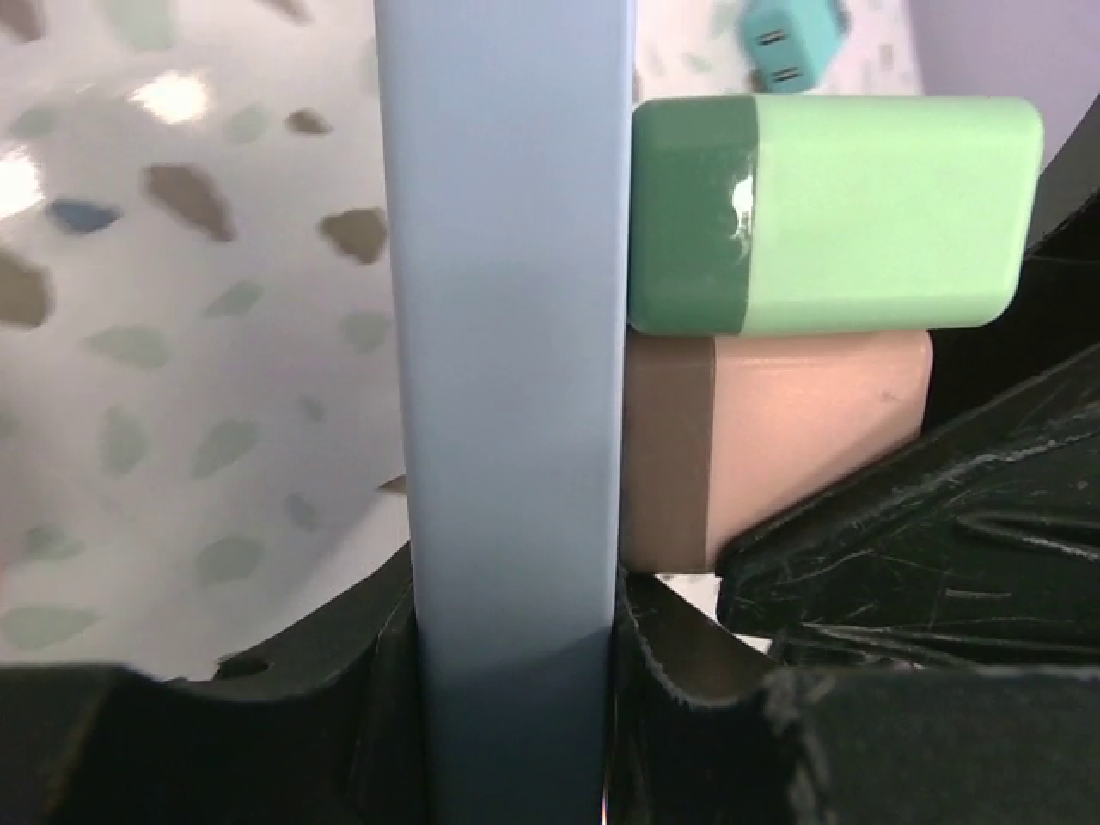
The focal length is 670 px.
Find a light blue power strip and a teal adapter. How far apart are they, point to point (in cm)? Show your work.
Light blue power strip: at (507, 378), depth ≈ 7.5 cm
Teal adapter: at (791, 38), depth ≈ 29.3 cm
Gap in the image plane ≈ 19.5 cm
Depth gap = 29.3 - 7.5 = 21.8 cm
Total distance = √(gap in the image plane² + depth gap²) = √(19.5² + 21.8²) = 29.2 cm
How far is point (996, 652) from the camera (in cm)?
10.1
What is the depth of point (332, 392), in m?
0.173
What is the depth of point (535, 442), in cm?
7.8
